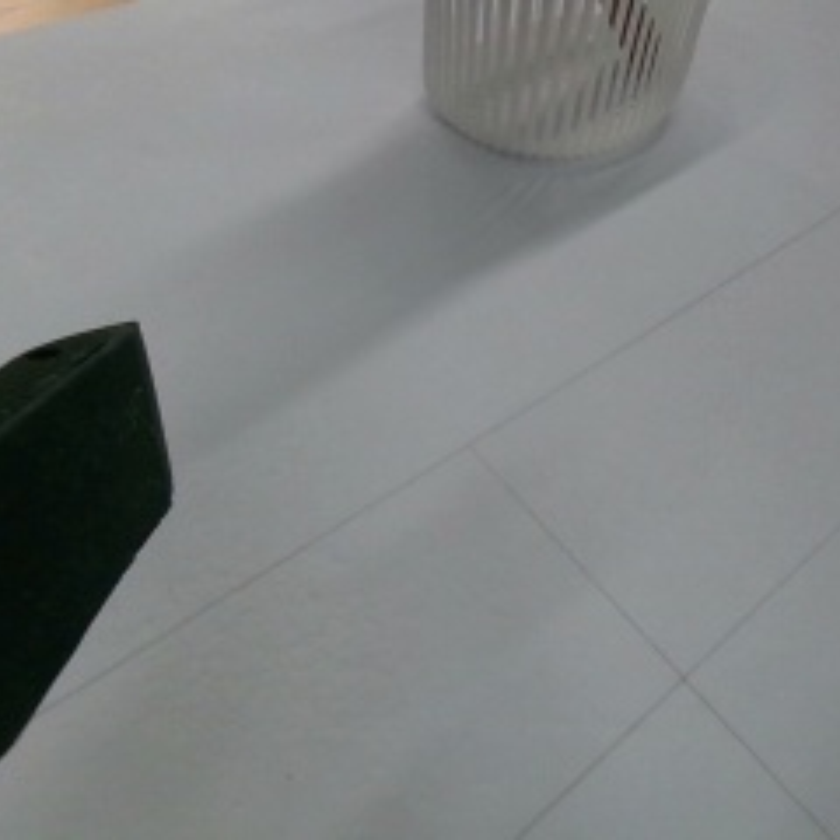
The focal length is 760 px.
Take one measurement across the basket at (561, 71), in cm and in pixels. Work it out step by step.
Physical size ≈ 11.1 cm
Opposite edges: (425, 80), (684, 80)
Size in pixels = 684 - 425 = 259 px
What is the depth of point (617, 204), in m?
0.32
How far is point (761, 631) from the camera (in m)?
0.21
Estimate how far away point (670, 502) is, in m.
0.24
